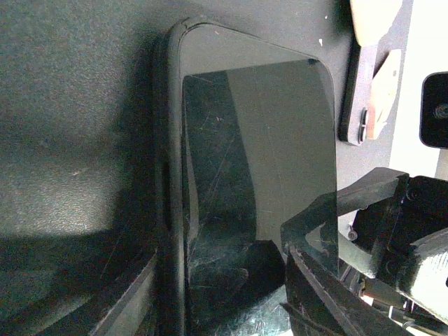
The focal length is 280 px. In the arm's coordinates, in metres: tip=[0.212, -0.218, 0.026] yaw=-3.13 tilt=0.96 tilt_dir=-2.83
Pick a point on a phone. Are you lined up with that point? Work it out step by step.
Phone: pixel (245, 138)
Where the gripper would land if lowered vertically: (226, 265)
Gap right in the picture ≈ 0.007 m
Gap up in the picture ≈ 0.044 m
Picture right, in the arm's axes = (cos(yaw), sin(yaw)) = (cos(-3.13), sin(-3.13)) = (-1.000, -0.012)
Picture up, in the arm's axes = (-sin(yaw), cos(yaw)) = (0.012, -1.000)
Move = gap right · picture right + gap up · picture up = 0.007 · (-1.000, -0.012) + 0.044 · (0.012, -1.000) = (-0.006, -0.044) m
Target = tip + move = (0.212, -0.218) + (-0.006, -0.044) = (0.206, -0.262) m
Length of the move = √((-0.006)² + (-0.044)²) = 0.044 m
Lined up (within 0.02 m)? 0.044 ≥ 0.02, so no
